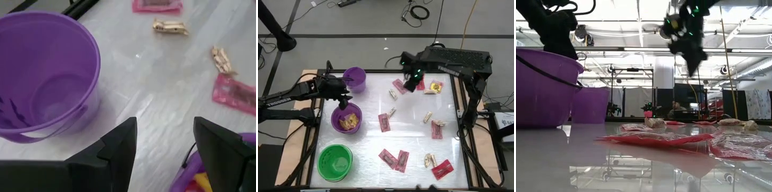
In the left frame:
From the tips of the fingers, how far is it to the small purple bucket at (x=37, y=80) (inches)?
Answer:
9.9 in
